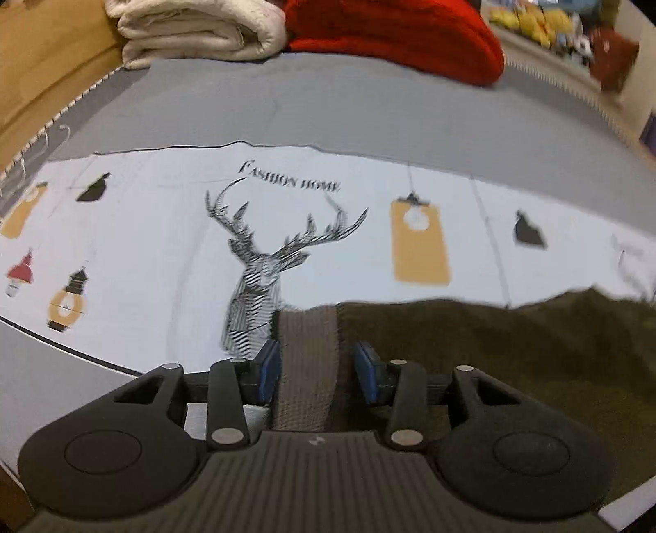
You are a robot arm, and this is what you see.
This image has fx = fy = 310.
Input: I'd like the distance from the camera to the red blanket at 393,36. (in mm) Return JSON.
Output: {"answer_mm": 577}
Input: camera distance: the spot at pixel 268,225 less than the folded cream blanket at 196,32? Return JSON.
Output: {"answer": true}
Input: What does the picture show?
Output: A black two-fingered gripper is over a dark brown garment with a ribbed band, lying on a grey and white cover printed with a deer, with folded cream and red fabric behind.
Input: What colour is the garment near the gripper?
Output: Dark olive brown
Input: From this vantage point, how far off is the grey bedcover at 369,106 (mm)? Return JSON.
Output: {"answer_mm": 487}
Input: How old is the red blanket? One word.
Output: Unknown
